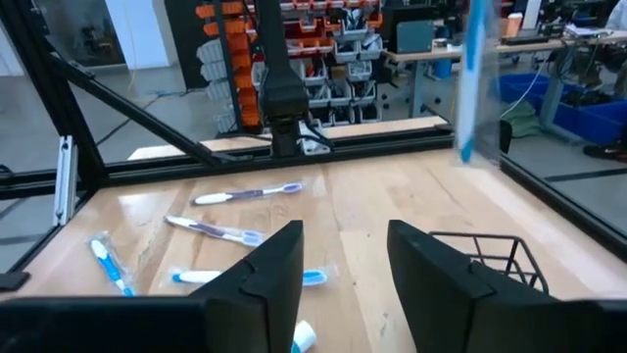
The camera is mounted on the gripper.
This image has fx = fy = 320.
With pixel x growing to the right, is the x of the white cap @ (304, 331) minus the x of the blue-and-white toothbrush @ (99, 249) negative or positive? Answer: positive
Turn this photo upside down. Is the blue-and-white toothbrush @ (99, 249) then to the right or left of the gripper? Answer: right
